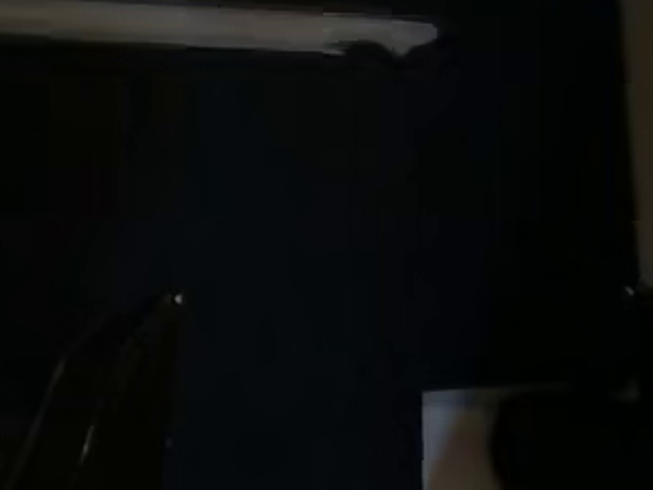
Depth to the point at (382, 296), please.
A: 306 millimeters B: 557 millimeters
B
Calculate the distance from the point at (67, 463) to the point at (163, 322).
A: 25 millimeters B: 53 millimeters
A
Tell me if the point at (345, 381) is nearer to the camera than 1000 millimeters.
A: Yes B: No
A
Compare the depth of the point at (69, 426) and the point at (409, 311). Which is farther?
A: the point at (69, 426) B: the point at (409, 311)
B
